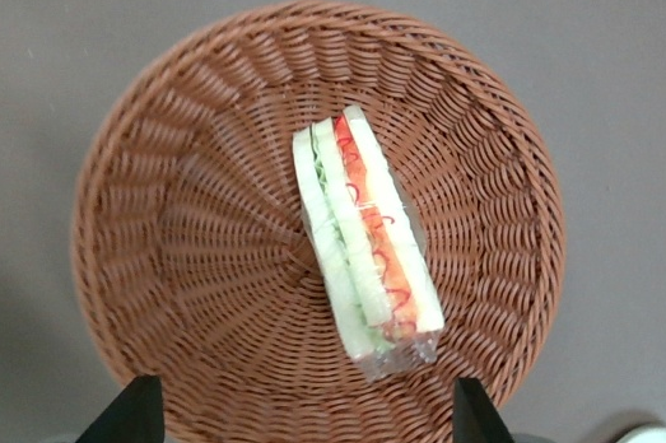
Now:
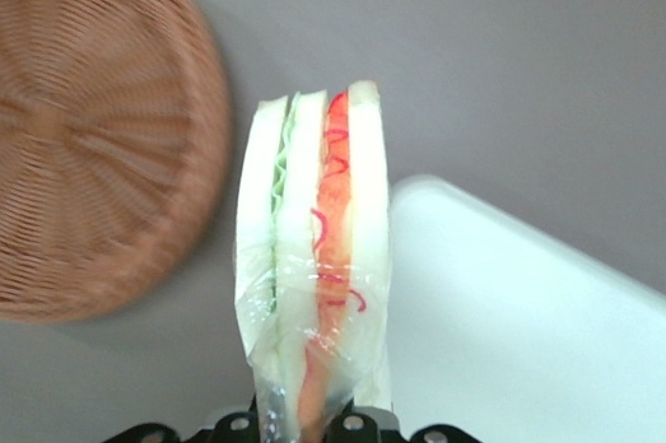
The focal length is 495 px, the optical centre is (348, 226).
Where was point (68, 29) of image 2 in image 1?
hidden
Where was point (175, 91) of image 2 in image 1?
[472, 268]
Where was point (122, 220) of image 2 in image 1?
[357, 375]
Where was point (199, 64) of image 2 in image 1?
[550, 285]
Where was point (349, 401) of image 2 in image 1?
on the gripper
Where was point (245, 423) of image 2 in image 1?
on the gripper
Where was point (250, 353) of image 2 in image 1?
moved
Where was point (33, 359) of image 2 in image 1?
out of view
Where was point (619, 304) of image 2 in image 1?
out of view
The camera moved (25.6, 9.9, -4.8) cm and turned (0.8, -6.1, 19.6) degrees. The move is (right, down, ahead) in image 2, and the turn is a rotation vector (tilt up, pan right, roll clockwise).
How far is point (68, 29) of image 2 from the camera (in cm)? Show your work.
Match in image 1: hidden, so can't triangulate
Depth: about 37.1 cm
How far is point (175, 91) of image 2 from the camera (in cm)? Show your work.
Match in image 1: (472, 268)
Lens distortion: small
Corrected for the turn = (472, 268) rotated by (-0.8, 6.1, -19.6) degrees = (537, 222)
Parallax in x = 537 - 175 = 362 px
Pixels from centre = 537 - 348 = 189 px
Depth = (focal length * move right - pixels from centre * move ahead) / parallax = (495 * 25.6 - 189 * (-4.8)) / 362 = (12672 - (-907.2)) / 362 = 13579.2 / 362 = 37.5 cm
